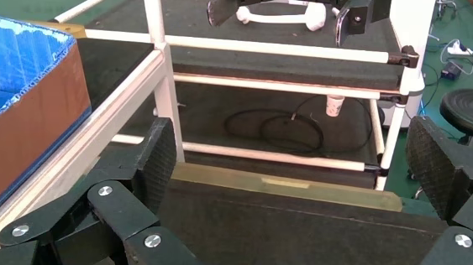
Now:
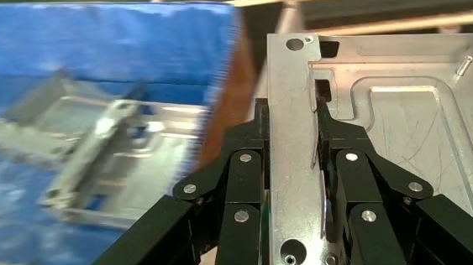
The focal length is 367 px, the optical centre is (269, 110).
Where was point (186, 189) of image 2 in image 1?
on the gripper
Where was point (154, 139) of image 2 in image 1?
out of view
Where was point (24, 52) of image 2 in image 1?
out of view
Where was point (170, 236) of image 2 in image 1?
on the gripper
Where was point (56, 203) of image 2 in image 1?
out of view
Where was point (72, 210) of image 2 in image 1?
out of view
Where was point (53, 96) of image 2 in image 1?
out of view
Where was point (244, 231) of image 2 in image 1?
on the gripper
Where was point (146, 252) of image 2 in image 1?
on the gripper
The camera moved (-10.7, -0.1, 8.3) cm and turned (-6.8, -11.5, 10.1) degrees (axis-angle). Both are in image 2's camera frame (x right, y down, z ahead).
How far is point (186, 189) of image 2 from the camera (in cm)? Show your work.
Match in image 1: it moves with the camera, so can't triangulate
Estimated depth ≈ 11.0 cm
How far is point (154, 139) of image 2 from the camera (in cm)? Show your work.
Match in image 1: out of view, so can't triangulate
Estimated depth ≈ 31.8 cm
